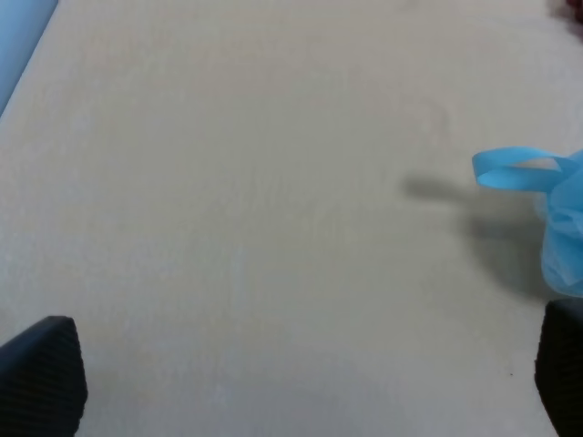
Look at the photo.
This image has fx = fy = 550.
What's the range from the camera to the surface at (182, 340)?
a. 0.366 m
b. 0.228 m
a.

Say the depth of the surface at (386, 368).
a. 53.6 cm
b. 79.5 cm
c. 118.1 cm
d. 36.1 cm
d.

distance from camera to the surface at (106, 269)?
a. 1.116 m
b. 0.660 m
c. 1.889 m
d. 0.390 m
d.

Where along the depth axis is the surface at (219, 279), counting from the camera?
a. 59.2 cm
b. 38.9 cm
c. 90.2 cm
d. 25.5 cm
b.

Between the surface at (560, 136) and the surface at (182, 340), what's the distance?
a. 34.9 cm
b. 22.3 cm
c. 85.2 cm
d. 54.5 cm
a.

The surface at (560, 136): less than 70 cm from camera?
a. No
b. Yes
b.

